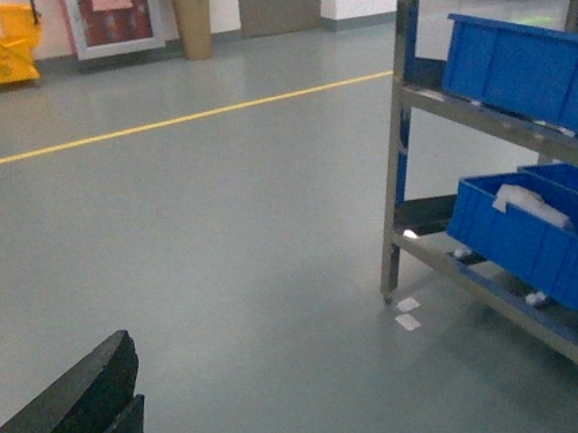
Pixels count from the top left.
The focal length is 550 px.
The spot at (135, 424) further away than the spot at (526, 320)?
no
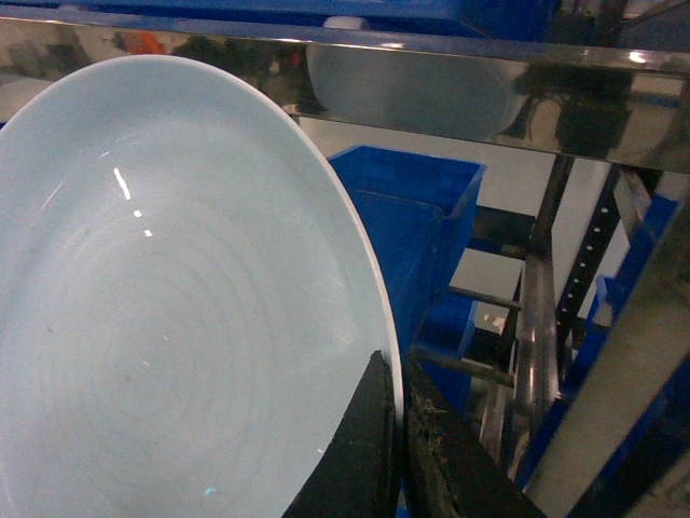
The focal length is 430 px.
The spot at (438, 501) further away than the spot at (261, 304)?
no
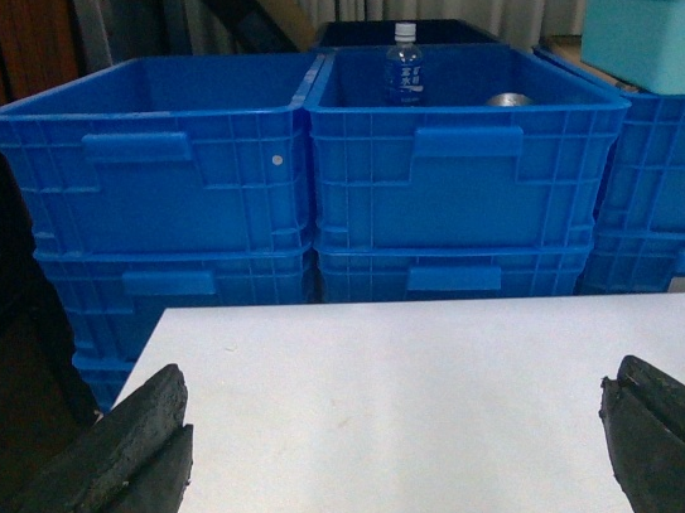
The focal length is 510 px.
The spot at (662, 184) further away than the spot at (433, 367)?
yes
